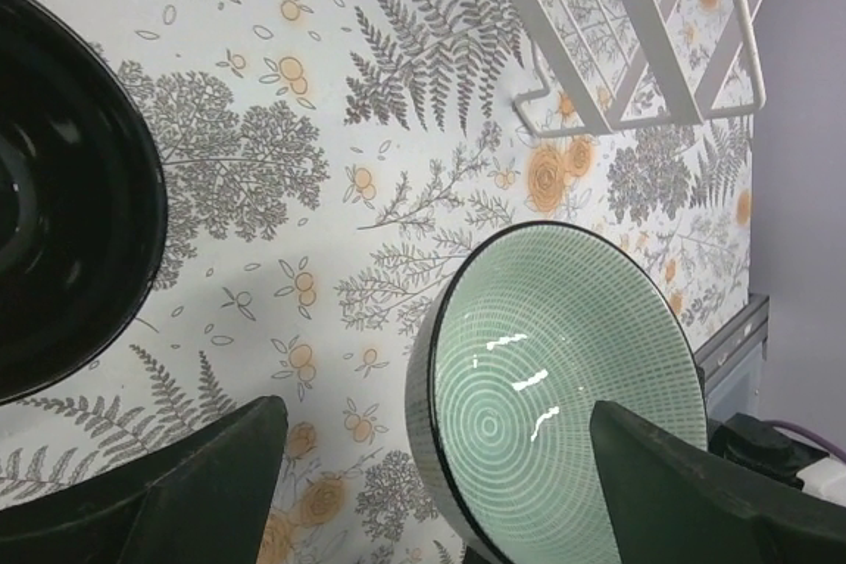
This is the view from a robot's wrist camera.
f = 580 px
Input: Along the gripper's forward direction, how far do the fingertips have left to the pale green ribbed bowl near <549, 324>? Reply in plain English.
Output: Around 0.060 m to go.
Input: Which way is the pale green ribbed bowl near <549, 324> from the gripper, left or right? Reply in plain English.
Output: Looks like right.
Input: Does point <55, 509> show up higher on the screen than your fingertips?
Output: No.
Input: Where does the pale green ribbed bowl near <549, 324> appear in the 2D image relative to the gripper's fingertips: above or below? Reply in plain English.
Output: In the 2D image, the pale green ribbed bowl near <549, 324> is above the gripper's fingertips.
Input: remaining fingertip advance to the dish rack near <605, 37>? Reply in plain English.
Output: 0.348 m forward.
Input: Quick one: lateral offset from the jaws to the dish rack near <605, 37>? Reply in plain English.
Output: 0.116 m right or so.
